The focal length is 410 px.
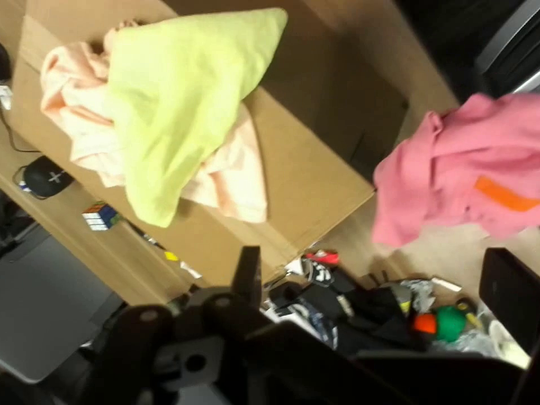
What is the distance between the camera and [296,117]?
18.07 inches

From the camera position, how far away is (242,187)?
0.534m

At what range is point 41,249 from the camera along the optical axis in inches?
68.63

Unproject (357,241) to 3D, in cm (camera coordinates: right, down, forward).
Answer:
(19.0, 8.5, 88.6)

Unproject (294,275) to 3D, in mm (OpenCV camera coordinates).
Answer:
(61, 181, 1018)

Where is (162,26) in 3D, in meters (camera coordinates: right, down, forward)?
(-0.106, -0.176, 0.420)

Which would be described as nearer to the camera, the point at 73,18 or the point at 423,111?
the point at 73,18

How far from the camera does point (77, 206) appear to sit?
1.241 m

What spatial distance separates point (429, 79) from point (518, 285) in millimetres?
579

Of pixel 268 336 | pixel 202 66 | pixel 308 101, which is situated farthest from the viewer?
pixel 308 101

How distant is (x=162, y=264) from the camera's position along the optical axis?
124.0cm

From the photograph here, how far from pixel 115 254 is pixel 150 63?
3.247ft

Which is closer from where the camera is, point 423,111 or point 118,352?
point 118,352

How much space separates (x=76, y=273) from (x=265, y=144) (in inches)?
61.11

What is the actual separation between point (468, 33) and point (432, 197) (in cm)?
119.7

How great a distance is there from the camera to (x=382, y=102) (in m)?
0.606

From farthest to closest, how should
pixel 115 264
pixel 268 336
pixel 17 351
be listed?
pixel 17 351 > pixel 115 264 > pixel 268 336

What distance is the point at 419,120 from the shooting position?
680 millimetres

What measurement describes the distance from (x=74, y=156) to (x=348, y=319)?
0.675 metres

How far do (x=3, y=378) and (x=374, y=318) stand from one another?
8.485 ft

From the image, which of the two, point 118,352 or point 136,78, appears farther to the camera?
point 136,78

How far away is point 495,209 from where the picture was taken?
1.007 ft

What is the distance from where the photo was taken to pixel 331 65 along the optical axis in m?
0.579
